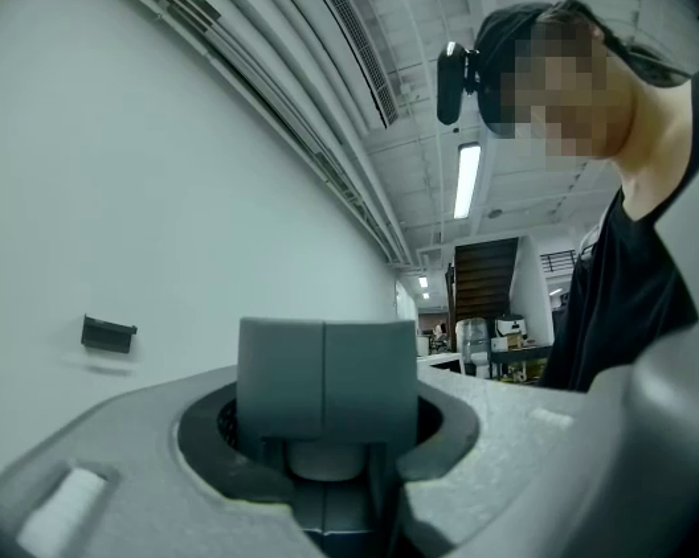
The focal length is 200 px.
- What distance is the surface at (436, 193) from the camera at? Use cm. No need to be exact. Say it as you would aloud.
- two hundred thirty-nine centimetres
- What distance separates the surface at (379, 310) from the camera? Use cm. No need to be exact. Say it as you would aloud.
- three hundred twenty-five centimetres
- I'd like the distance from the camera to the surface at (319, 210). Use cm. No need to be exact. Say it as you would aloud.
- one hundred seventy-five centimetres
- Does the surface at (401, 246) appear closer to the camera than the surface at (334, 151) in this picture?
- no
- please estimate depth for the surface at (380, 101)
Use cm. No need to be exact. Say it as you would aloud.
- one hundred eight centimetres
